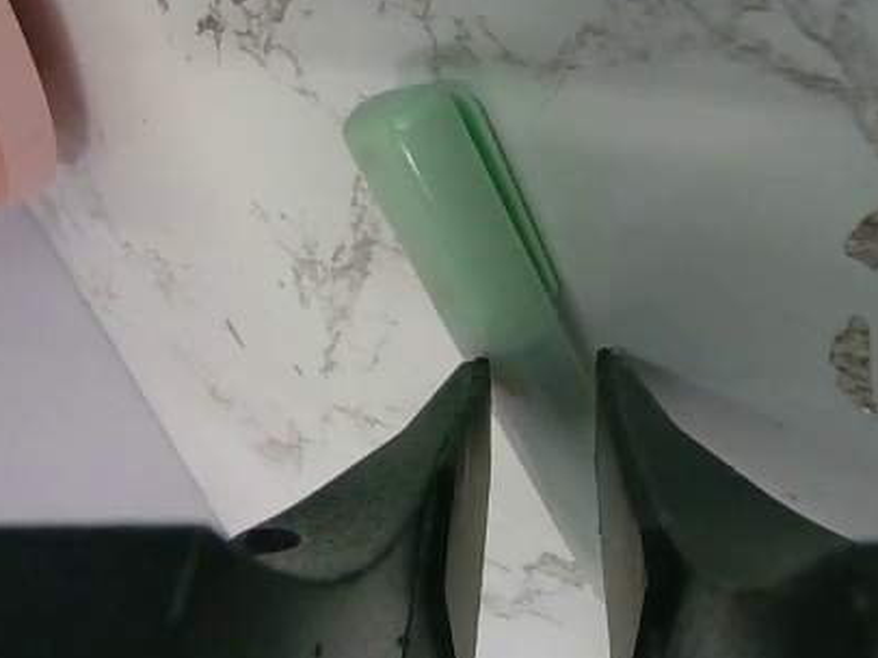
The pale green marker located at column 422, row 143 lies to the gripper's left.
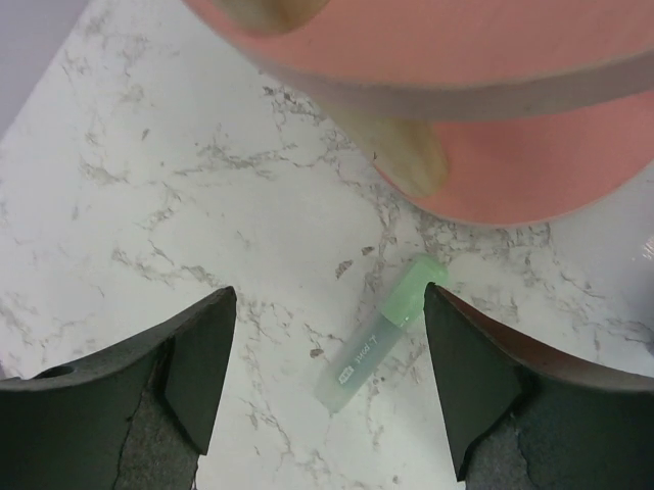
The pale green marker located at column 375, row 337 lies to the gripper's right.
